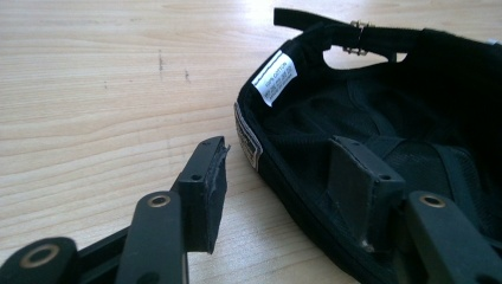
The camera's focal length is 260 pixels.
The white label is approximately 17 millimetres in width.
